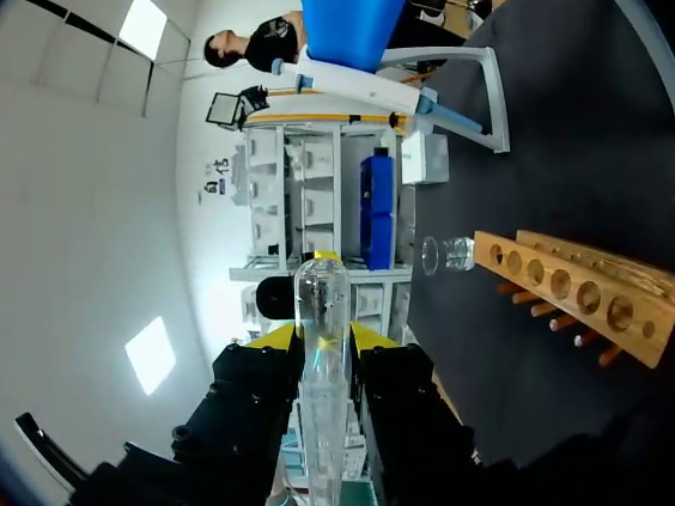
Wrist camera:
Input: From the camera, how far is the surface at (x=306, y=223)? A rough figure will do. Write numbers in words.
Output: Six feet
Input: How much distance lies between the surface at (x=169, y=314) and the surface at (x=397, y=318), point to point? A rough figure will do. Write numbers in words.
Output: Eight feet
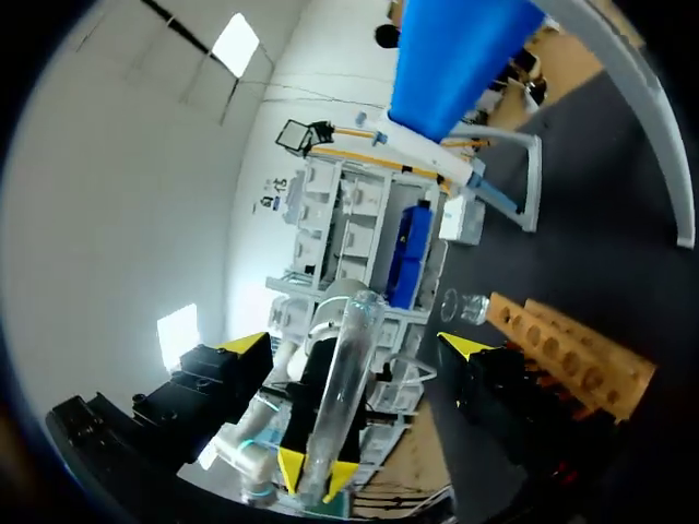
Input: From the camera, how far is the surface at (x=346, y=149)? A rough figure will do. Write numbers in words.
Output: Seven feet
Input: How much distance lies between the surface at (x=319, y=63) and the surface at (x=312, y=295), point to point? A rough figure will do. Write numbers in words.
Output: Nine feet
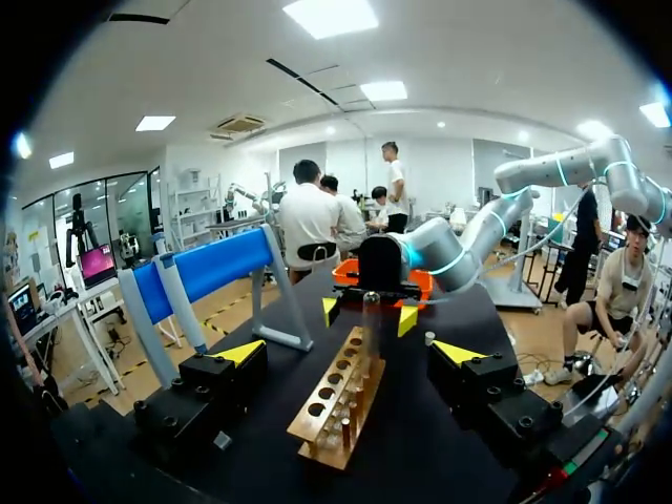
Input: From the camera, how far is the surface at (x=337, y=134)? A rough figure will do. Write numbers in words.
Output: Fifteen feet
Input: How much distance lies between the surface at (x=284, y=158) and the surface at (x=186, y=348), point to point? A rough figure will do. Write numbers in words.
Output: Twenty feet
